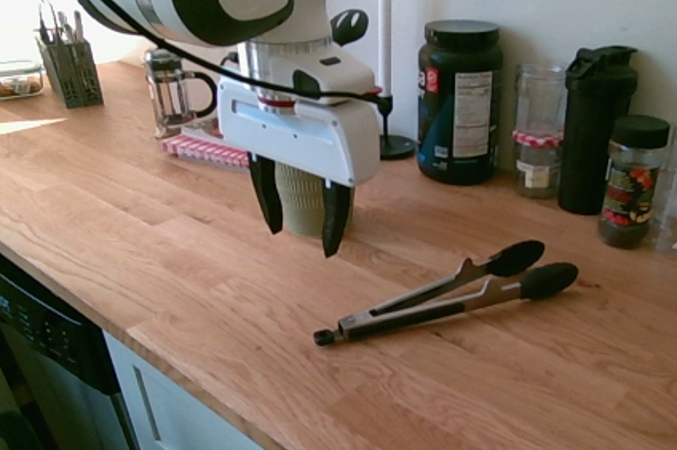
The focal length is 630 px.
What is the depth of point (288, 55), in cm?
55.7
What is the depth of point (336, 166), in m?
0.595
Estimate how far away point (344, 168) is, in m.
0.588
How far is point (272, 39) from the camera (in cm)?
55.0
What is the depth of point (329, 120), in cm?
57.2
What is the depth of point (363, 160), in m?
0.584
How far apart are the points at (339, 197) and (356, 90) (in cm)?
11.5
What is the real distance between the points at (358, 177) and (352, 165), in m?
0.015
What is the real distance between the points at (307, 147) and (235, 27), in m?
0.146
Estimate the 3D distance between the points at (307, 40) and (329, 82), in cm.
5.4
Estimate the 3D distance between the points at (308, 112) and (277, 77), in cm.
4.1
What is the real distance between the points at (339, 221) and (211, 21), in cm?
23.9
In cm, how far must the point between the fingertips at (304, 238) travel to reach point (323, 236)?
4.9
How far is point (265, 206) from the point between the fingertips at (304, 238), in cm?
5.5
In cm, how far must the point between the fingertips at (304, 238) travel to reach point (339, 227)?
6.0
